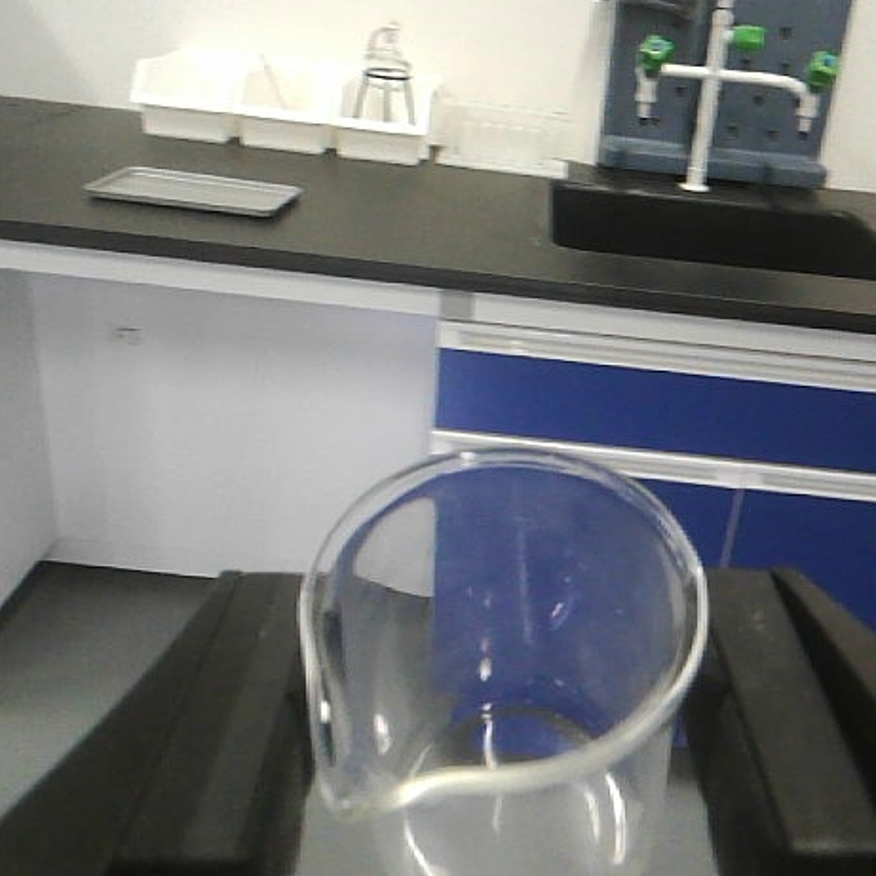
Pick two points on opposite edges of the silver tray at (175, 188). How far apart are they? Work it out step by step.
Real size ≈ 24.7 cm
Endpoints: (98, 179), (289, 203)
Apparent size = sqrt((289 - 98)^2 + (203 - 179)^2) = 193 px
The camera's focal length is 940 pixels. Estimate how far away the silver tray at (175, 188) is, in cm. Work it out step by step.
Distance = focal length * real size / apparent size = 940 * 24.7 / 193 = 120.3 cm
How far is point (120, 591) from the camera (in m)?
1.665
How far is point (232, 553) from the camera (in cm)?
166.2
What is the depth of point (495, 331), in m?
1.107
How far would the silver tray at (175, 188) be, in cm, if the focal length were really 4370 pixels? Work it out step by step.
Distance = focal length * real size / apparent size = 4370 * 24.7 / 193 = 559.3 cm
